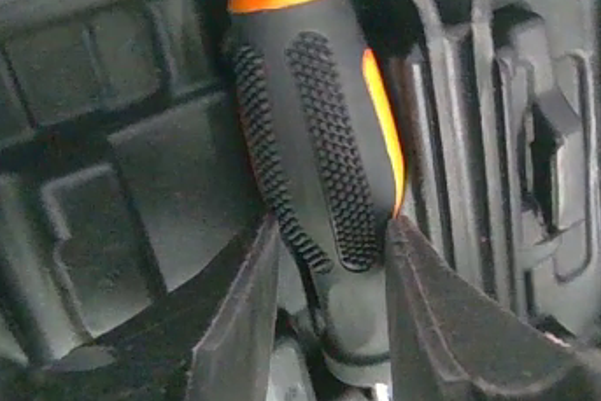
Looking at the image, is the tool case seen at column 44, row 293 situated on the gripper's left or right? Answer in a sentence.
To bring the tool in line with the tool case, nudge it left.
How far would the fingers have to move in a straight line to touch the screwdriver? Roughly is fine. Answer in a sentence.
The gap between the jaw tips and the screwdriver is about 30 mm.
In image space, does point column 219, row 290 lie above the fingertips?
No.
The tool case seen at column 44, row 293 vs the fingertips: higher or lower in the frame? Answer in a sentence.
In the frame, the tool case seen at column 44, row 293 appears lower than the fingertips.
